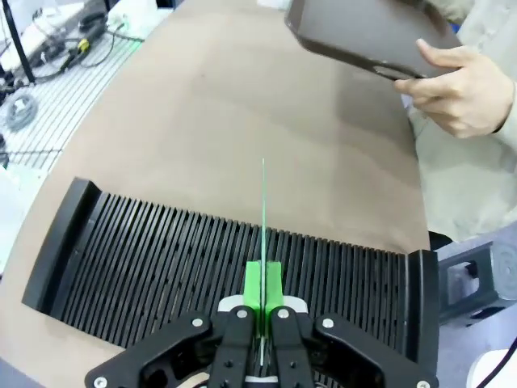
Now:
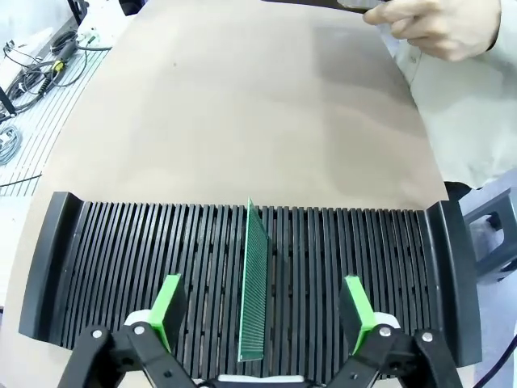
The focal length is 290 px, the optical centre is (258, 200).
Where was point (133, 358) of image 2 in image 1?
on the gripper
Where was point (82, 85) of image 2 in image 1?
[106, 69]
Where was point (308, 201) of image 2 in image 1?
[306, 229]
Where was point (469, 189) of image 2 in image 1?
[450, 241]
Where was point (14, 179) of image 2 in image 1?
[24, 149]
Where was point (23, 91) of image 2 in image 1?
[44, 62]
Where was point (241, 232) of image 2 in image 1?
[245, 247]
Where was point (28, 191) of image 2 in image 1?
[37, 164]
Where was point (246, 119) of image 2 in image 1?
[263, 143]
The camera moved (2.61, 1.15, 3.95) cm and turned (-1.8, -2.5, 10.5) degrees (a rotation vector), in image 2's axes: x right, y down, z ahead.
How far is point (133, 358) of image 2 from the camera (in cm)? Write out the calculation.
In image 1: it moves with the camera, so can't triangulate
Depth by eye ≈ 8.3 cm
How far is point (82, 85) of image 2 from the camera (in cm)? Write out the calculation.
In image 1: (106, 69)
Lens distortion: too large to triangulate
Depth by eye ≈ 69.7 cm
